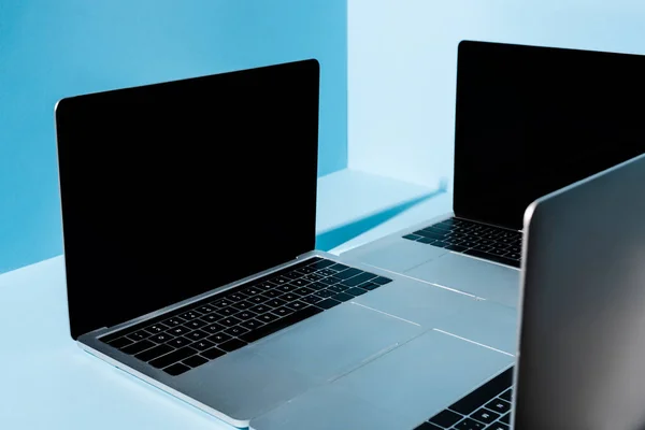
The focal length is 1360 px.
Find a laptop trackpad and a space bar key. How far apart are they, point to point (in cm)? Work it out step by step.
Laptop trackpad: at (337, 342), depth ≈ 112.2 cm
Space bar key: at (281, 324), depth ≈ 115.5 cm
Offset across the image ≈ 4.9 cm
Depth offset = 115.5 − 112.2 = 3.3 cm
Total distance = √(offset across the image² + depth offset²) = √(4.9² + 3.3²) = 5.9 cm
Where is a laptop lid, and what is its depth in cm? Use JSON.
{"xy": [185, 186], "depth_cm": 117.7}
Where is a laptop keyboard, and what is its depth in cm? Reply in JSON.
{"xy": [243, 315], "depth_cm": 117.0}
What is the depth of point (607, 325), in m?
0.870
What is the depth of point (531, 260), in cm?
80.7
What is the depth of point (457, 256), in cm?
131.2
